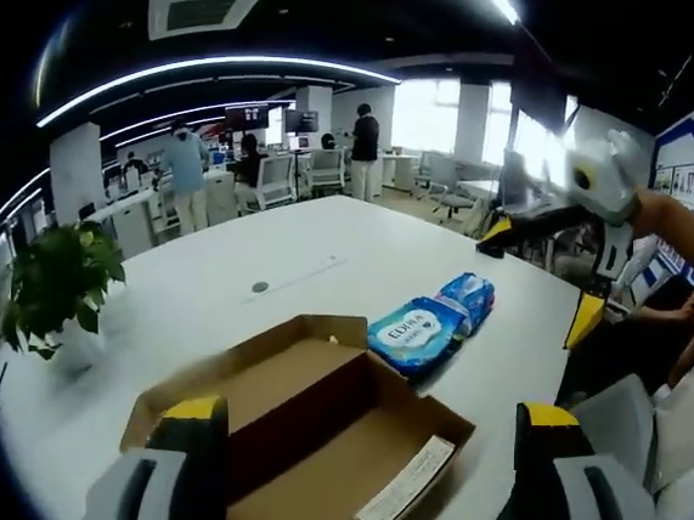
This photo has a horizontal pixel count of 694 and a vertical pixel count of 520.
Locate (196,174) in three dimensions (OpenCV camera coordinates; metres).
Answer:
(-1.550, -0.903, 2.194)

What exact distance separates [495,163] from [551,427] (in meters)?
4.59

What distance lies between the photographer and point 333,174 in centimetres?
327.2

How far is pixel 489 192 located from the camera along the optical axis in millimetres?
1864

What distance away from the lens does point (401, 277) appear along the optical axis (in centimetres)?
59.4

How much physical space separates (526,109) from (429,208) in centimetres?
310.9

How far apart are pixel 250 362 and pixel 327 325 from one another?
133mm

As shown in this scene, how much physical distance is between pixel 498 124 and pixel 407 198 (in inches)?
84.14

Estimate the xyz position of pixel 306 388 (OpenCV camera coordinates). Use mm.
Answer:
(-43, 128, 234)

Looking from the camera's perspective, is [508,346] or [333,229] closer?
[508,346]

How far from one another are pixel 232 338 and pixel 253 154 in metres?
2.48

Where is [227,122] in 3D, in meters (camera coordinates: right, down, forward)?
(-1.448, -1.666, 2.505)

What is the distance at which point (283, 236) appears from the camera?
0.83m

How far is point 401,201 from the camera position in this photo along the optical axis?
402.8 centimetres

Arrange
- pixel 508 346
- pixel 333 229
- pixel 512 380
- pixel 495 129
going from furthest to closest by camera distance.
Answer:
pixel 495 129 > pixel 333 229 > pixel 508 346 > pixel 512 380

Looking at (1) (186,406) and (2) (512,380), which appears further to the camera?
(2) (512,380)

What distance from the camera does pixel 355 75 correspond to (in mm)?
4491

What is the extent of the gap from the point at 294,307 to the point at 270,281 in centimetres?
12.4

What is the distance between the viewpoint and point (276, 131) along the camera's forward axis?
221.84 inches

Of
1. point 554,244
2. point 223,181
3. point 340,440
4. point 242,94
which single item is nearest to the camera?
point 340,440

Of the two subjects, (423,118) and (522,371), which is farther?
(423,118)

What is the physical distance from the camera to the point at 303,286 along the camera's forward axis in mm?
563

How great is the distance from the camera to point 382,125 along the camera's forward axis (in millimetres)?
4965
